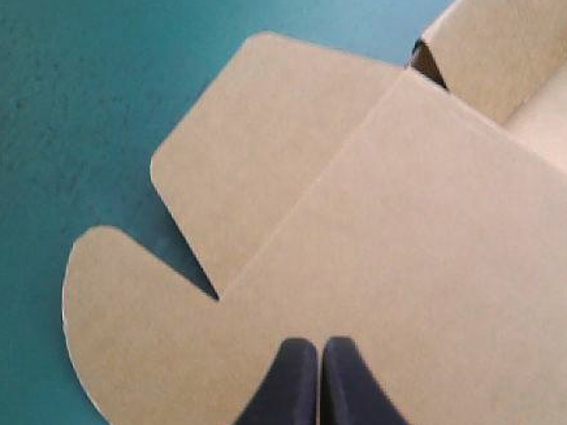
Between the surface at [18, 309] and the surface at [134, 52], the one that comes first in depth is the surface at [18, 309].
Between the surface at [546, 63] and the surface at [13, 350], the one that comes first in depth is the surface at [13, 350].
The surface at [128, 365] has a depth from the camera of 39.4 centimeters.
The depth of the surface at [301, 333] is 34.3 centimeters.
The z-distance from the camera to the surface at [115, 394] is 39.4 centimeters.
